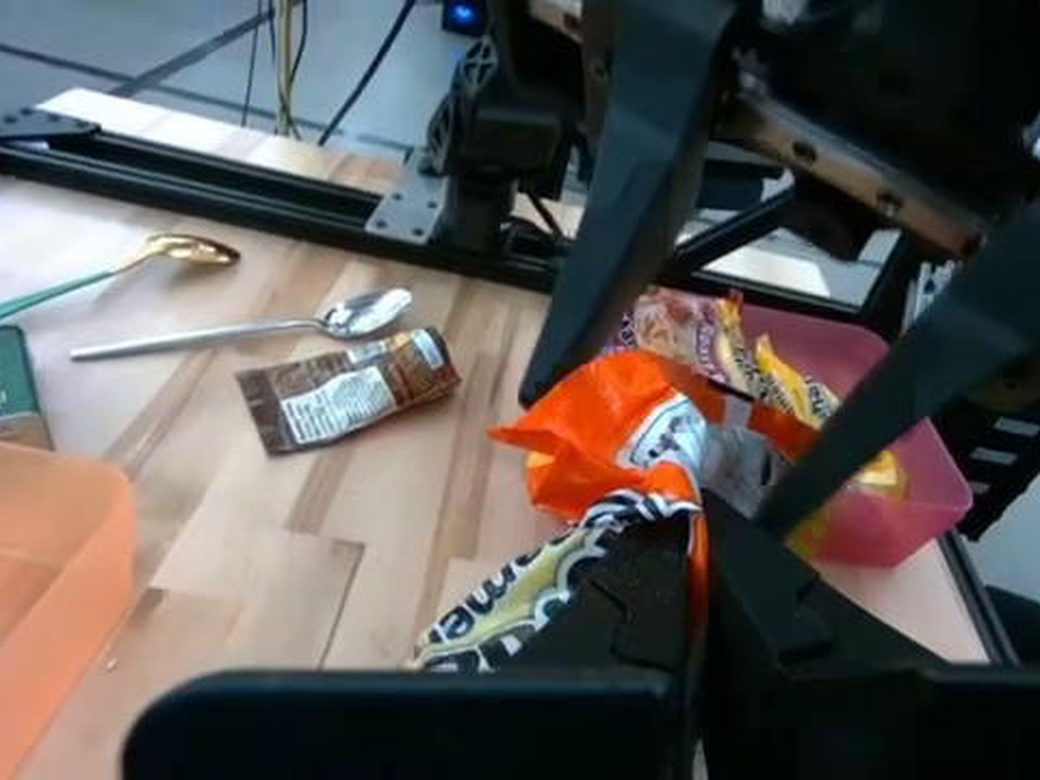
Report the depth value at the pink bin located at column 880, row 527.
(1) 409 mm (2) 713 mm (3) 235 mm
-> (1)
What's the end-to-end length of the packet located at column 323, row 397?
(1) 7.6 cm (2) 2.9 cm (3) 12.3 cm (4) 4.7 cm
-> (3)
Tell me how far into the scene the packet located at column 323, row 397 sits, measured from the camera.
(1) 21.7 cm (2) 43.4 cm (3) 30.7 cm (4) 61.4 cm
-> (2)
